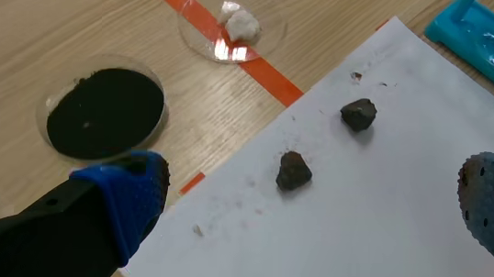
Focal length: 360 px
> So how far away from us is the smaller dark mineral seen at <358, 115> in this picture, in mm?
~259 millimeters
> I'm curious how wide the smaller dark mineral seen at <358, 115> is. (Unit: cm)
~2.4 centimeters
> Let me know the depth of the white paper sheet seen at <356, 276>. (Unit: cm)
~23.1 centimeters
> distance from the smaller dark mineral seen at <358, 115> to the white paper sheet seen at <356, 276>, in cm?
~11.2 centimeters
